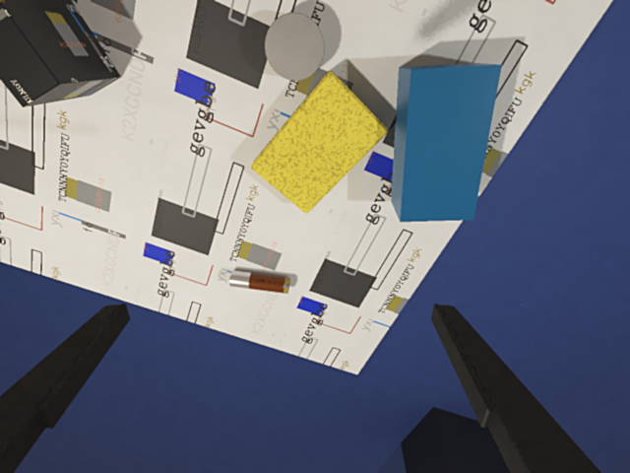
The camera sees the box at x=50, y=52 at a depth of twenty-three centimetres.
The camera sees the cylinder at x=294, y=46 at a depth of twenty-six centimetres.
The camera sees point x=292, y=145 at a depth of twenty-nine centimetres.
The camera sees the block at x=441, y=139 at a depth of twenty-six centimetres.
